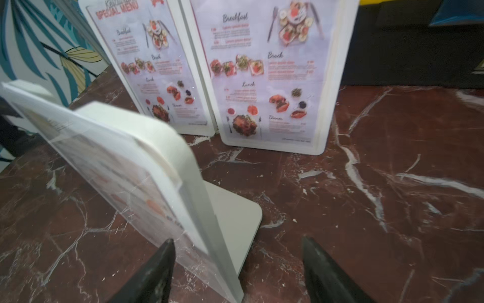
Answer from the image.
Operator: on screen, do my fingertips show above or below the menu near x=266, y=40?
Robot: Below
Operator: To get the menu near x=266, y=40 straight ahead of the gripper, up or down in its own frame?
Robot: Up
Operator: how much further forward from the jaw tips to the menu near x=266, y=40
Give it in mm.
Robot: 150 millimetres
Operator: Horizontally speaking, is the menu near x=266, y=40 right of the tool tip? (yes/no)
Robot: Yes
